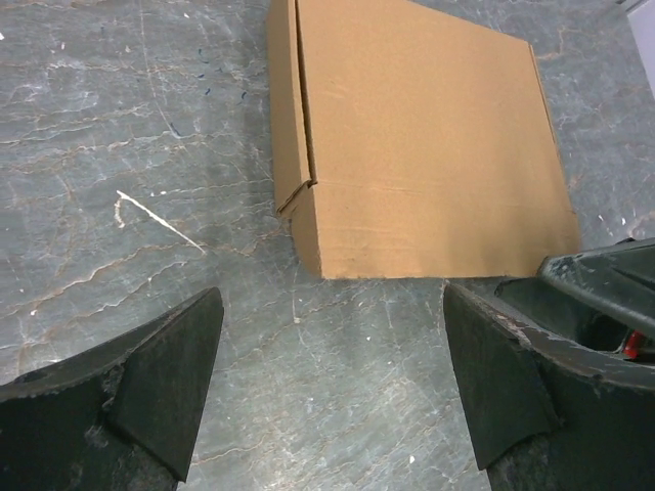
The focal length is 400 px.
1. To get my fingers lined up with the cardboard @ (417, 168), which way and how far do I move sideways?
right by 6.3 centimeters
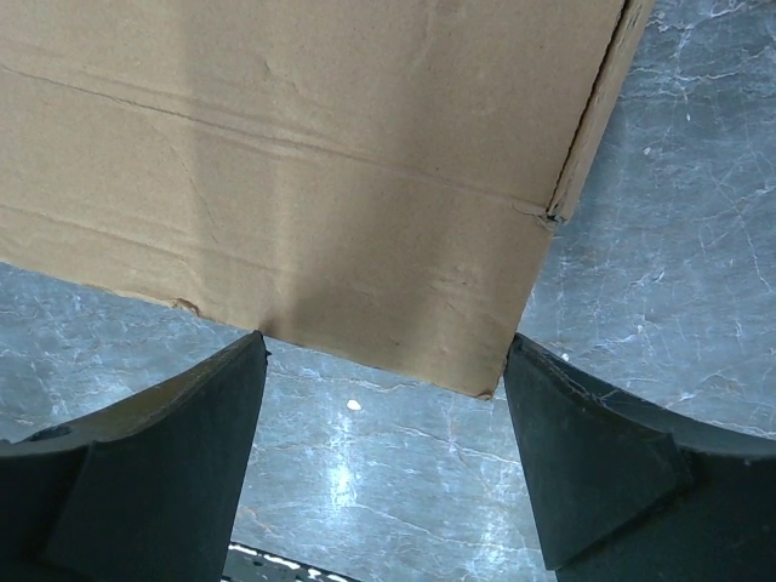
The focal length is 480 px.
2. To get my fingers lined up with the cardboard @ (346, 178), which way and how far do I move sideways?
left by 0.9 centimeters
